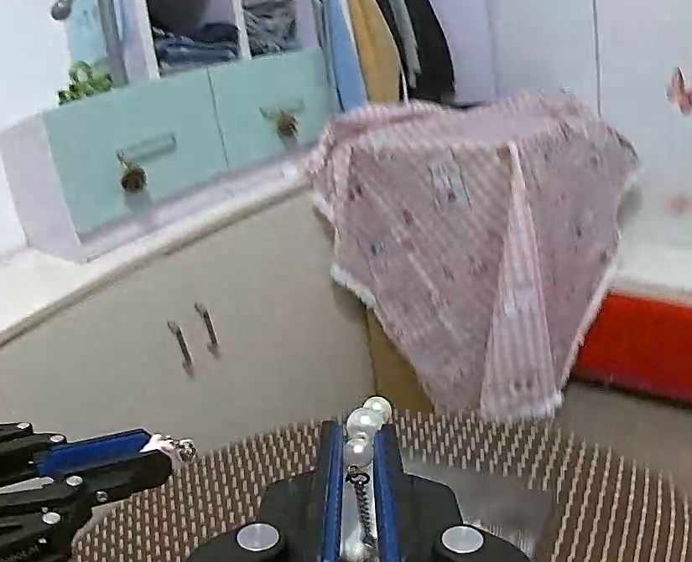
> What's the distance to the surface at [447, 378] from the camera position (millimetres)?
about 1169 mm
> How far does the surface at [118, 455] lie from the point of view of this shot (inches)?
about 8.2 in
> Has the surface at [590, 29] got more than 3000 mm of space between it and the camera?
no
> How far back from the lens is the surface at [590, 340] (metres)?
about 1.341 m
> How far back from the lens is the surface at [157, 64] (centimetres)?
about 91.6 cm
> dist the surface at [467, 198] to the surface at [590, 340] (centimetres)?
about 65.2 cm
